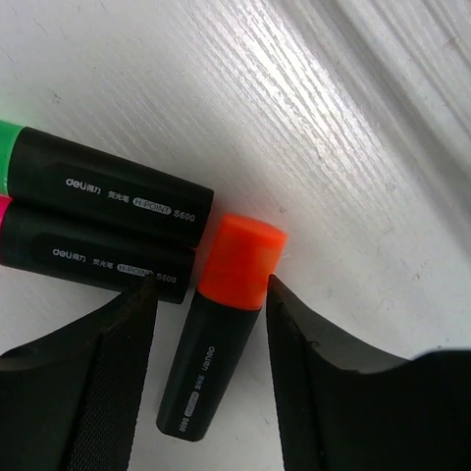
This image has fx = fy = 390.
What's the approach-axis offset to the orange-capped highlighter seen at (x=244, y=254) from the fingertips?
0.5 centimeters from the fingertips.

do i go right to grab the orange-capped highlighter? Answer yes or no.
Yes.

